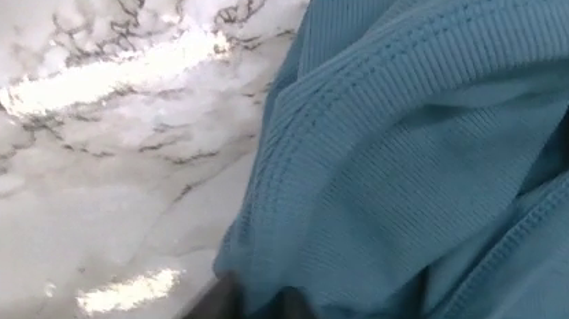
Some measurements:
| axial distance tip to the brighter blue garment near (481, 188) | 0.040 m |
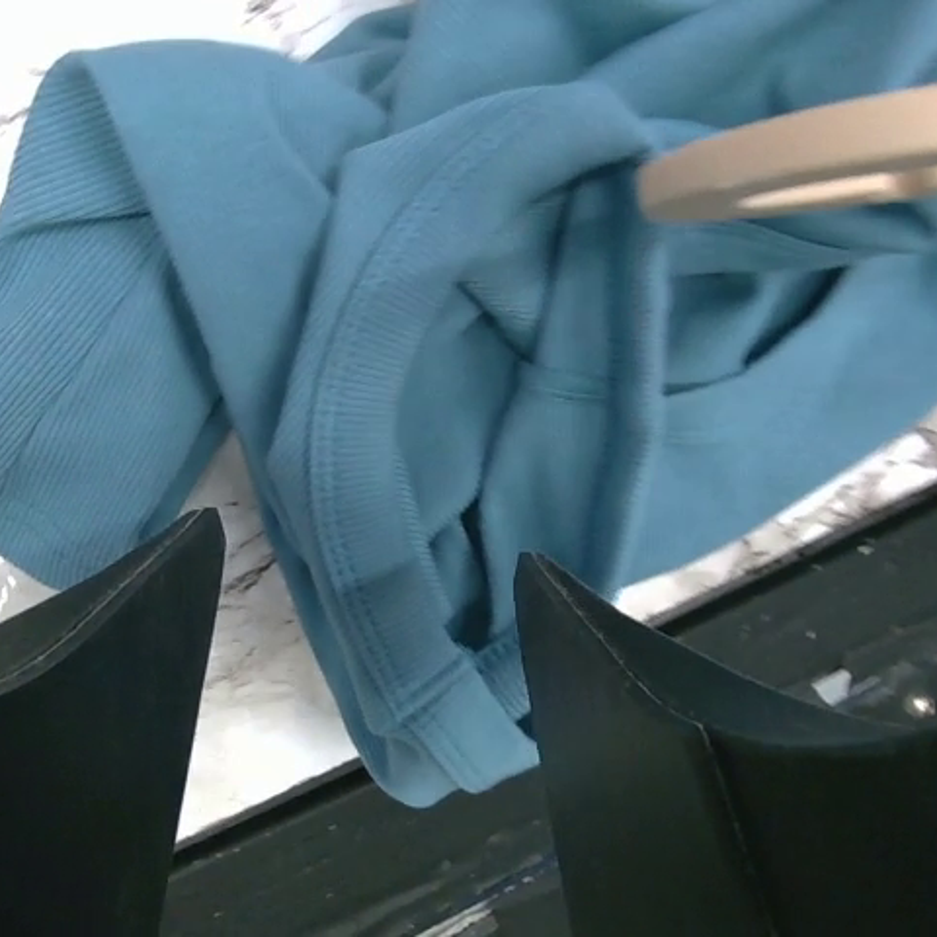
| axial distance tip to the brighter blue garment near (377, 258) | 0.049 m |
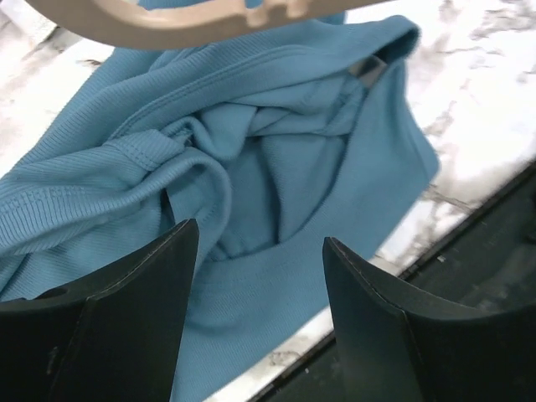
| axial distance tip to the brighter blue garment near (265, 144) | 0.080 m |
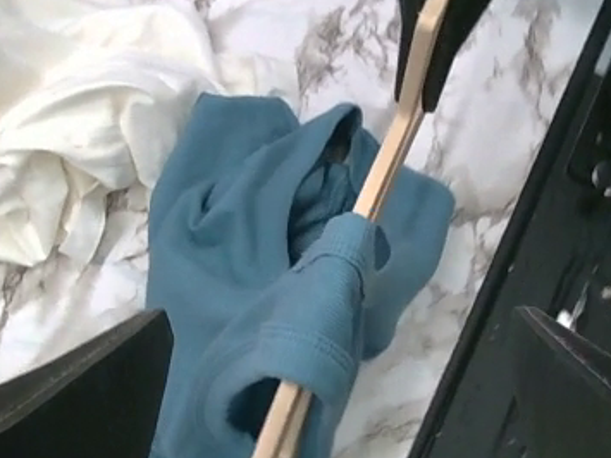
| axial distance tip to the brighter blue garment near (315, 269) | 0.070 m |
